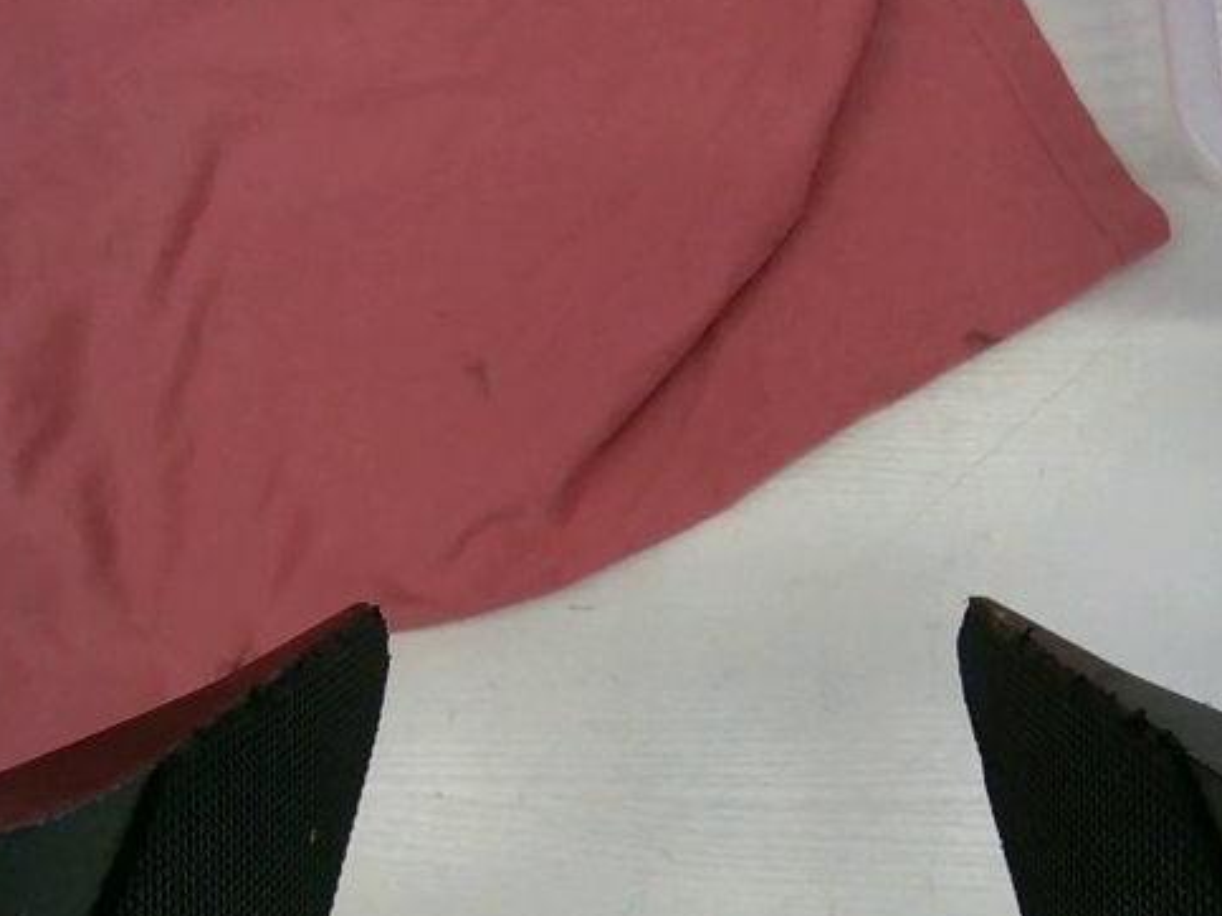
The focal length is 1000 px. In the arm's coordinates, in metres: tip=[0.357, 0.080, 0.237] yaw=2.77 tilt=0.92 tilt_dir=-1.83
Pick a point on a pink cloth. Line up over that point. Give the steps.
Pink cloth: at (340, 241)
Where the gripper would land: (775, 552)
Gap right in the picture: about -0.171 m
Gap up in the picture: about 0.123 m
Picture right, in the arm's axes = (cos(yaw), sin(yaw)) = (cos(2.77), sin(2.77)) = (-0.932, 0.363)
Picture up, in the arm's axes = (-sin(yaw), cos(yaw)) = (-0.363, -0.932)
Move = gap right * picture right + gap up * picture up = -0.171 * (-0.932, 0.363) + 0.123 * (-0.363, -0.932) = (0.115, -0.177) m
Target = tip + move = (0.357, 0.080) + (0.115, -0.177) = (0.472, -0.097) m
Length of the move = sqrt(0.115^2 + (-0.177)^2) = 0.211 m
Lined up before the move (within 0.02 m)? 0.211 >= 0.02, so no
